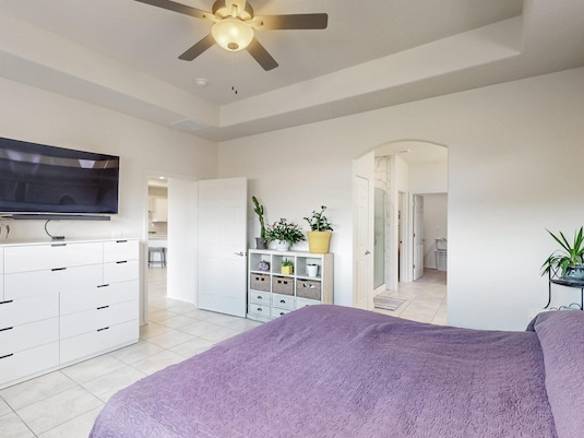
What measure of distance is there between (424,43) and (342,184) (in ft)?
5.51

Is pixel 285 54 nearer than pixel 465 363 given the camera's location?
No

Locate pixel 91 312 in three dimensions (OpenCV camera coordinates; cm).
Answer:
(-202, 94, 297)

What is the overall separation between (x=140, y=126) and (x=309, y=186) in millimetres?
2346

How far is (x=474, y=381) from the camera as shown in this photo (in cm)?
131

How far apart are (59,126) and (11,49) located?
892 millimetres

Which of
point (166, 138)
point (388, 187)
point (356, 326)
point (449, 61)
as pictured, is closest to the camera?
point (356, 326)

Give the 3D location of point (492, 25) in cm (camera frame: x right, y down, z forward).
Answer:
(162, -157, 266)

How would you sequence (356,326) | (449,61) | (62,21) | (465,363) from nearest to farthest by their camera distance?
(465,363) → (356,326) → (62,21) → (449,61)

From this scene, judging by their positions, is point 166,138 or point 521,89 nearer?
point 521,89

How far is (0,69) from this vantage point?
255cm

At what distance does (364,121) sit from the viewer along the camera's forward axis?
12.6 ft

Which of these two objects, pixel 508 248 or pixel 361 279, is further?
pixel 361 279

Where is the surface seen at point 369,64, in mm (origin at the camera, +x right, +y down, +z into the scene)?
(763, -1542, 3195)

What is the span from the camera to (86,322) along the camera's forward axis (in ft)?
9.61

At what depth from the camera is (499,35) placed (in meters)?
2.65

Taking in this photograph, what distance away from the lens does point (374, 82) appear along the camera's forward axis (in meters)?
3.17

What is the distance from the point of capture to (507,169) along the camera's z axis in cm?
309

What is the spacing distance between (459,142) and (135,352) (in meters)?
3.98

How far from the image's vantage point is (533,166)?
2992mm

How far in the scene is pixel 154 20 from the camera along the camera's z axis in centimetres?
244

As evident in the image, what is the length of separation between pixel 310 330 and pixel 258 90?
2989mm

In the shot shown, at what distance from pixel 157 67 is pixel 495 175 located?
353cm
